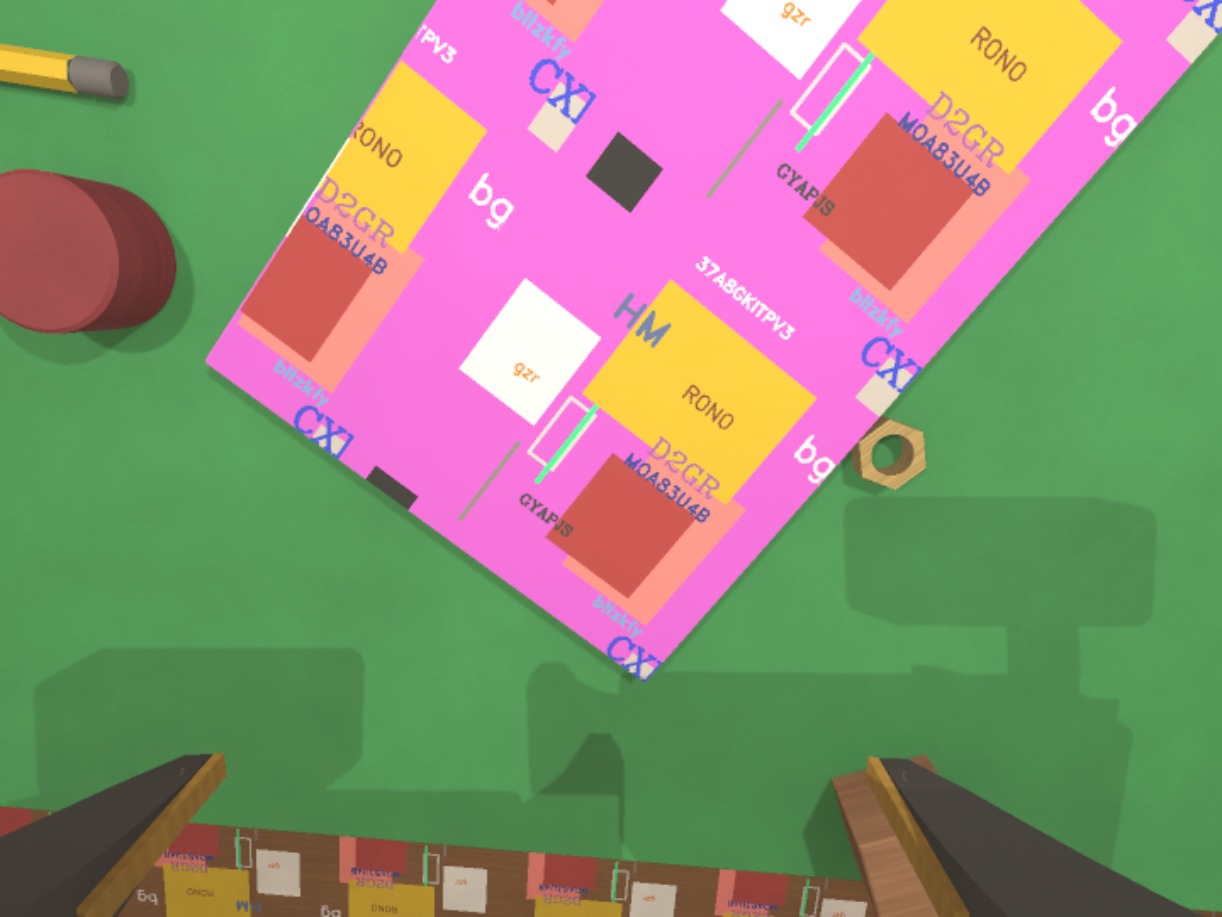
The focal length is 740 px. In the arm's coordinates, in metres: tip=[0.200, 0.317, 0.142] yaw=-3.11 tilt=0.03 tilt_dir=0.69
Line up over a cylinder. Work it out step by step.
Cylinder: pixel (80, 255)
Where the gripper would land: (590, 525)
Error right in the image ≈ -0.138 m
Error up in the image ≈ 0.079 m
Image right, in the arm's axes = (cos(yaw), sin(yaw)) = (cos(-3.11), sin(-3.11)) = (-1.000, -0.032)
Image up, in the arm's axes = (-sin(yaw), cos(yaw)) = (0.032, -1.000)
Move = error right × image right + error up × image up = -0.138 × (-1.000, -0.032) + 0.079 × (0.032, -1.000) = (0.141, -0.075) m
Goal = tip + move = (0.200, 0.317) + (0.141, -0.075) = (0.341, 0.242) m
Length of the move = √(0.141² + (-0.075)²) = 0.160 m
Lined up before the move (within 0.02 m)? 0.160 ≥ 0.02, so no
